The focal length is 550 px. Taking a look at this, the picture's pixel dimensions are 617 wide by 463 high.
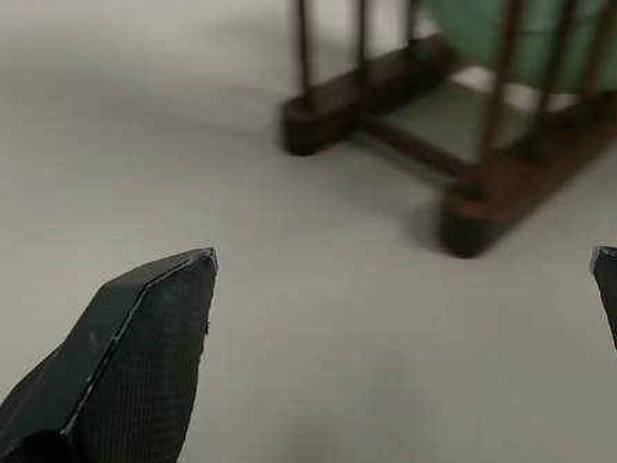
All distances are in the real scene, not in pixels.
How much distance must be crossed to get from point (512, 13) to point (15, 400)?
0.160 metres

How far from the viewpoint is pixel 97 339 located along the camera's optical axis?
0.223ft

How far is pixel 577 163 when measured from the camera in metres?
0.232

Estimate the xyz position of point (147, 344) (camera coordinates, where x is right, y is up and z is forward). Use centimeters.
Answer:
(-2.1, -1.5, 7.4)

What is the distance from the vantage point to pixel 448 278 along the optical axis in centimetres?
19.3

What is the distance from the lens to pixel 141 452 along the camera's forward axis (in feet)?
0.234

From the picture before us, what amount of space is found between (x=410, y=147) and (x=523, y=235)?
0.063 metres

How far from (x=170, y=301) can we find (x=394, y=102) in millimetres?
221

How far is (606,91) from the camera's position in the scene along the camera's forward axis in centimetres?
24.9

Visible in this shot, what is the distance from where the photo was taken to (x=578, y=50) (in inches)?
8.57

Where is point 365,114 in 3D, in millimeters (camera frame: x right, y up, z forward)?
(27, 56, 258)

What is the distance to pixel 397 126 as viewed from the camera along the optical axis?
27.2cm

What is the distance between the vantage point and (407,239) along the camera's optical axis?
0.210 m

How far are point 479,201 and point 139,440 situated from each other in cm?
15.6

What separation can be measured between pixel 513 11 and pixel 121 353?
149 mm

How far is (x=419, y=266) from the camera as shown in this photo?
0.199 metres

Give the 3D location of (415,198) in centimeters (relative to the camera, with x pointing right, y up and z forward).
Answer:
(4.5, 1.4, 22.9)
